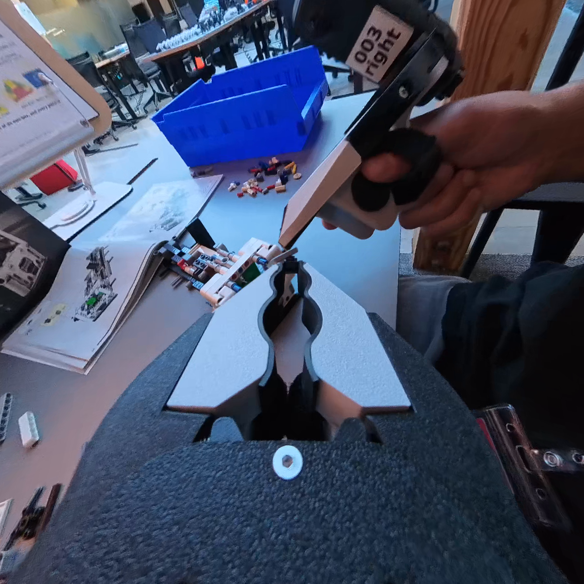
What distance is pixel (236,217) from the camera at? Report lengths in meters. 0.376 meters.
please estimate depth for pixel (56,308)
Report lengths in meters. 0.346 meters.
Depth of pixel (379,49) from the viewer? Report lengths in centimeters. 17.1 centimeters.
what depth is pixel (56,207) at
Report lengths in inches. 113.8 inches.
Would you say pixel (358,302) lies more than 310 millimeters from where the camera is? No.
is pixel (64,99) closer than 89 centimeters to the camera Yes.
